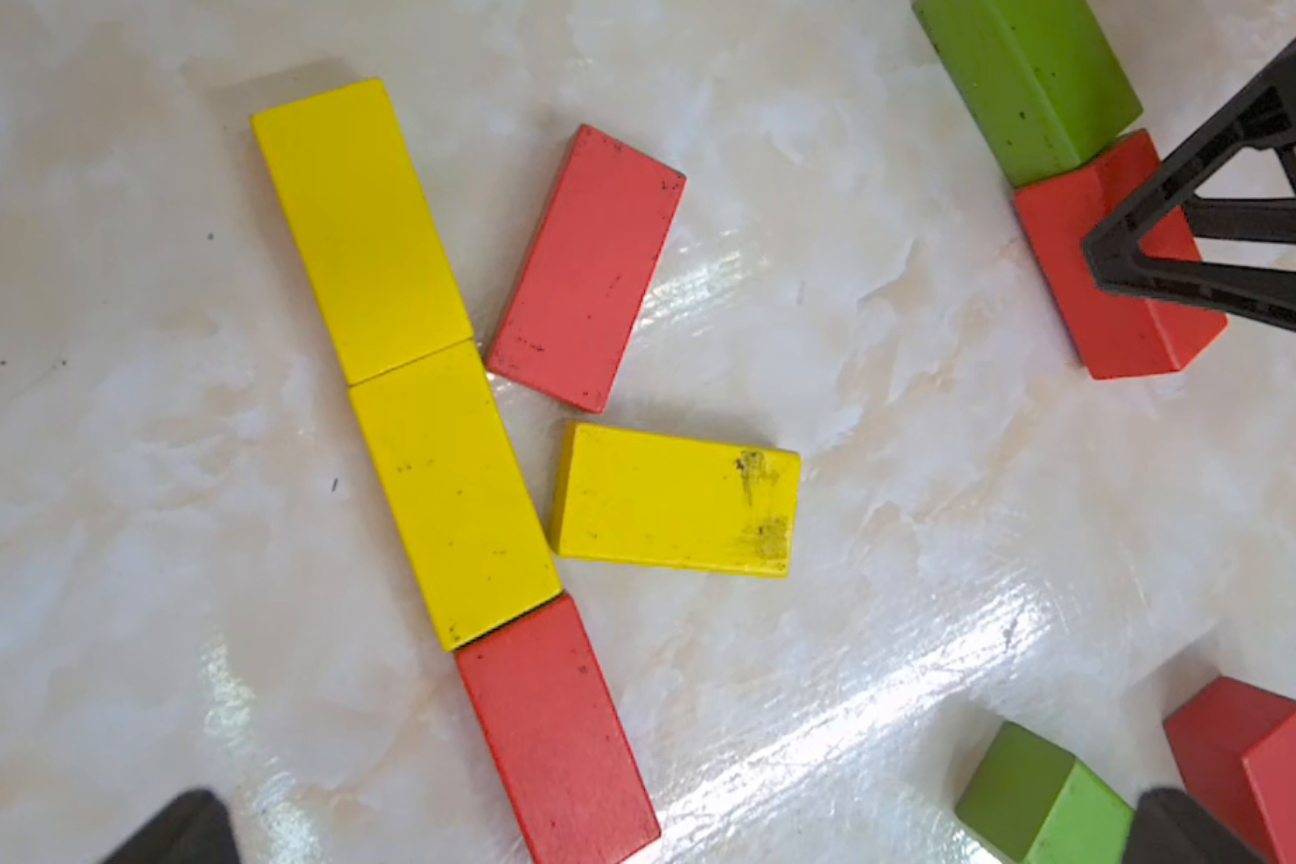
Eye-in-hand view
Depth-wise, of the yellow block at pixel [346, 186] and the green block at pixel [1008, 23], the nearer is the yellow block.
